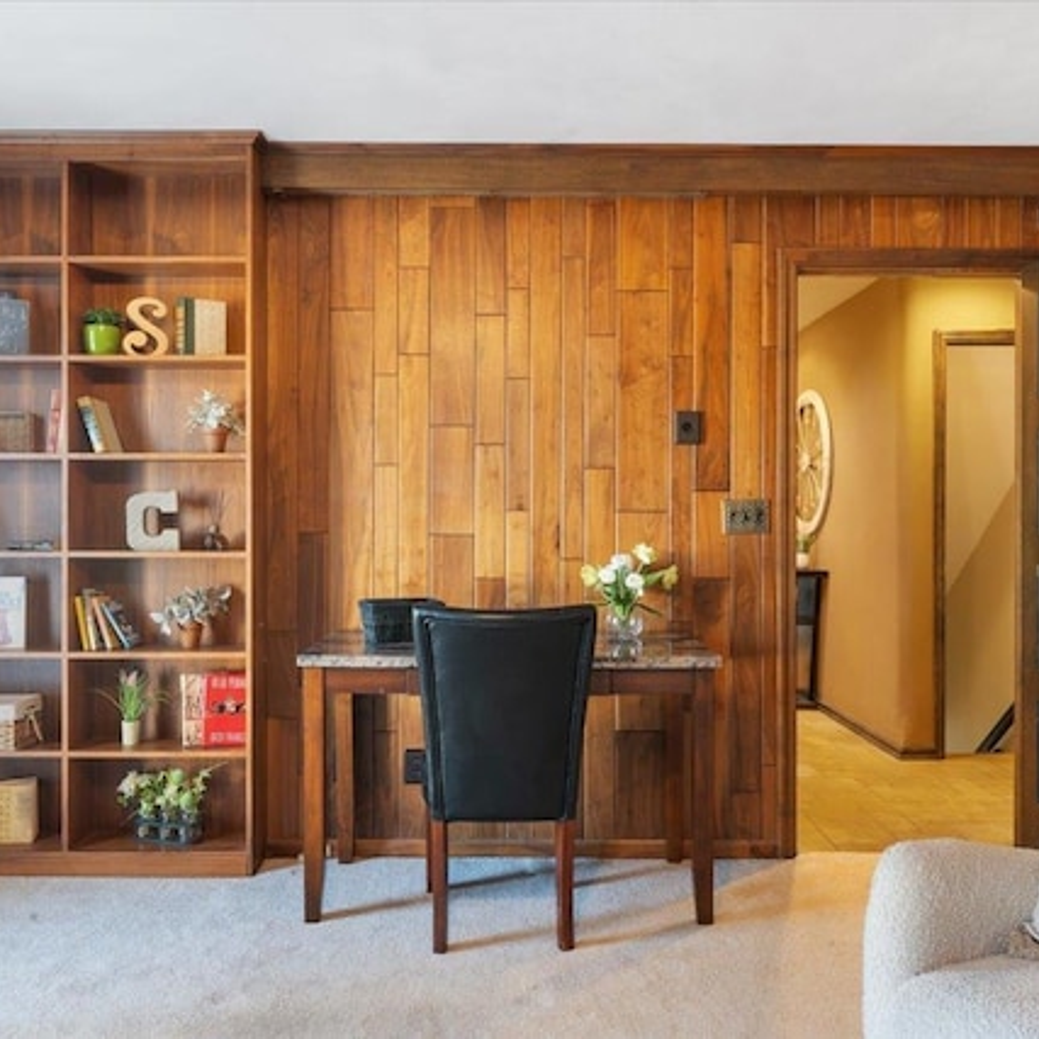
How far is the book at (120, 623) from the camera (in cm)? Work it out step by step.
Opposite edges: (104, 597), (135, 647)
Physical size ≈ 20.4 cm
Size in pixels = √((135 − 104)² + (647 − 597)²) = 59 px
Focal length ≈ 880 px
Depth = focal length × physical size / size in pixels = 880 × 20.4 / 59 = 304.3 cm
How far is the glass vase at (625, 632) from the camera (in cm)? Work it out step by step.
Opposite edges: (625, 614), (625, 660)
Physical size ≈ 14.9 cm
Size in pixels = 660 − 614 = 46 px
Depth = focal length × physical size / size in pixels = 880 × 14.9 / 46 = 285.0 cm
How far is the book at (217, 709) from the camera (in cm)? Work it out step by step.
Opposite edges: (213, 670), (213, 748)
Physical size ≈ 27.0 cm
Size in pixels = 748 − 670 = 78 px
Depth = focal length × physical size / size in pixels = 880 × 27.0 / 78 = 304.6 cm
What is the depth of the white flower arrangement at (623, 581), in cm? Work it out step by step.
Opposite edges: (581, 581), (678, 581)
Physical size ≈ 31.1 cm
Size in pixels = 678 − 581 = 97 px
Depth = focal length × physical size / size in pixels = 880 × 31.1 / 97 = 282.1 cm
